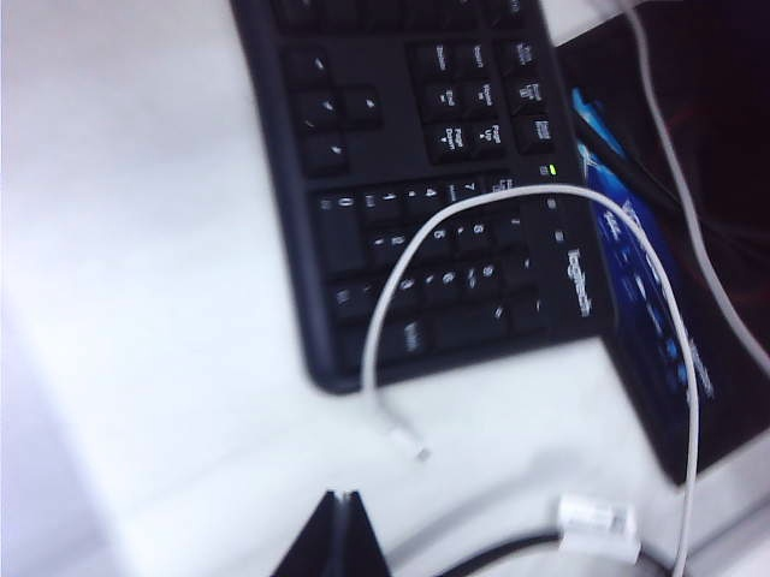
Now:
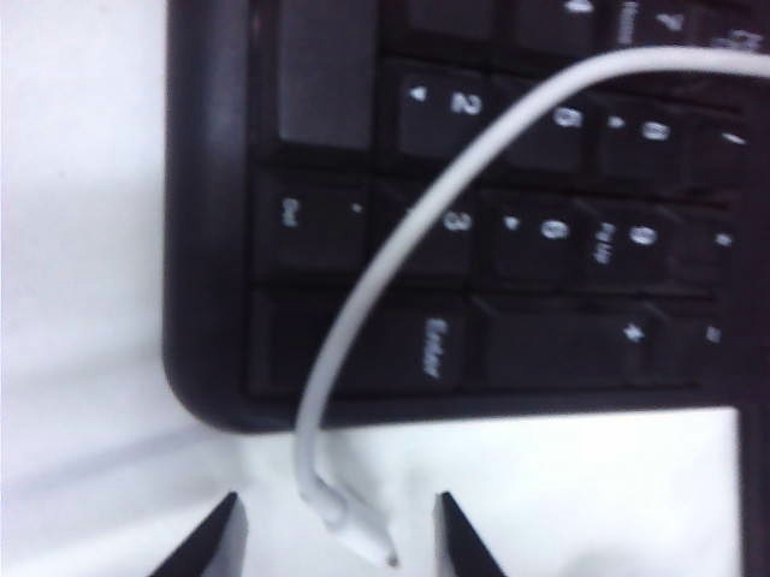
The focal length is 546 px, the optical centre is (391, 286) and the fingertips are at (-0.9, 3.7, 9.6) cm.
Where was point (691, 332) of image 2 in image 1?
[529, 305]
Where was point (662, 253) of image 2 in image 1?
[500, 275]
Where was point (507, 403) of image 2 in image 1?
[453, 355]
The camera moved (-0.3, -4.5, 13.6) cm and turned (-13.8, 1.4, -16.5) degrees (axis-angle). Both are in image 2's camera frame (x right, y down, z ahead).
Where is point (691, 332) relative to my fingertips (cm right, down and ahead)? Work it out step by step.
In image 1: (529, 305)
Lens distortion: small
Without the rotation = (529, 305) rotated by (13.8, -1.4, 16.5) degrees = (524, 211)
Disparity in x = 524 − 691 = -167 px
Pixels from centre = 524 − 391 = 133 px
Depth = (focal length × move right − pixels from centre × move ahead) ÷ disparity = (546 × (-0.3) − 133 × 13.6) ÷ (-167) = (-163.8 − 1808.8) ÷ (-167) = -1972.6 ÷ (-167) = 11.8 cm
Right of the camera = (x − centre x) × depth ÷ focal length = (691 − 391) × 11.8 ÷ 546 = 6.5 cm
Down from the camera = (y − centre y) × depth ÷ focal length = (332 − 286) × 11.8 ÷ 546 = 1.0 cm
From the fingertips = (right, down, depth) − fingertips = (6.5, 1.0, 11.8) − (-0.9, 3.7, 9.6) = (7.4, -2.7, 2.2) cm
Would the fingertips close on that exact spot? no
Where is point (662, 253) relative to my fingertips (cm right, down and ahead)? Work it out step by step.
In image 1: (500, 275)
Lens distortion: small
Without the rotation = (500, 275) rotated by (13.8, -1.4, 16.5) degrees = (507, 173)
Disparity in x = 507 − 662 = -155 px
Pixels from centre = 507 − 391 = 116 px
Depth = (focal length × move right − pixels from centre × move ahead) ÷ disparity = (546 × (-0.3) − 116 × 13.6) ÷ (-155) = (-163.8 − 1577.6) ÷ (-155) = -1741.4 ÷ (-155) = 11.2 cm
Right of the camera = (x − centre x) × depth ÷ focal length = (662 − 391) × 11.2 ÷ 546 = 5.6 cm
Down from the camera = (y − centre y) × depth ÷ focal length = (253 − 286) × 11.2 ÷ 546 = -0.7 cm
From the fingertips = (right, down, depth) − fingertips = (5.6, -0.7, 11.2) − (-0.9, 3.7, 9.6) = (6.5, -4.4, 1.6) cm
Would the fingertips close on that exact spot? no
